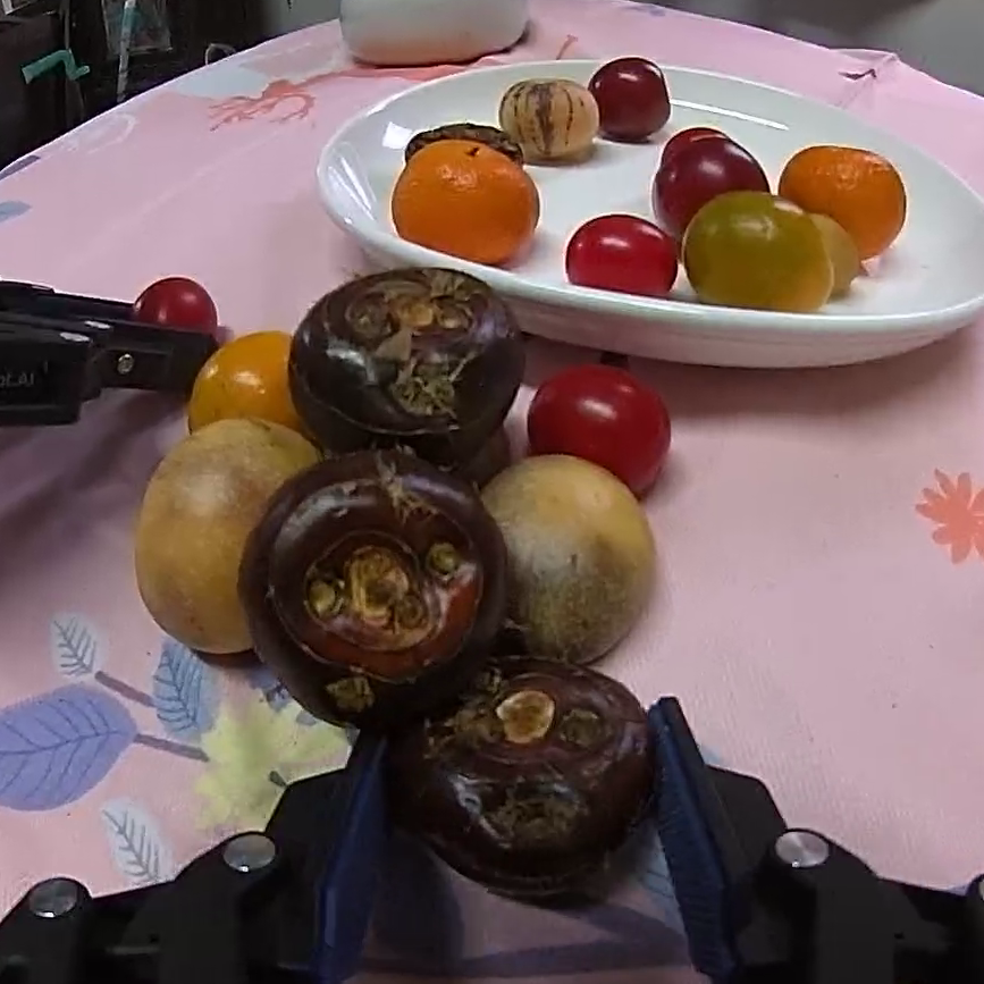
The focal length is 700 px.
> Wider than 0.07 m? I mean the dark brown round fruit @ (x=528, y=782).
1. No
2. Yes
1.
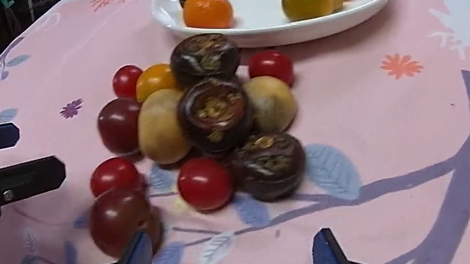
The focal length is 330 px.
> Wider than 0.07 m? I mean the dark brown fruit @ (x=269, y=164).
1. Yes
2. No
2.
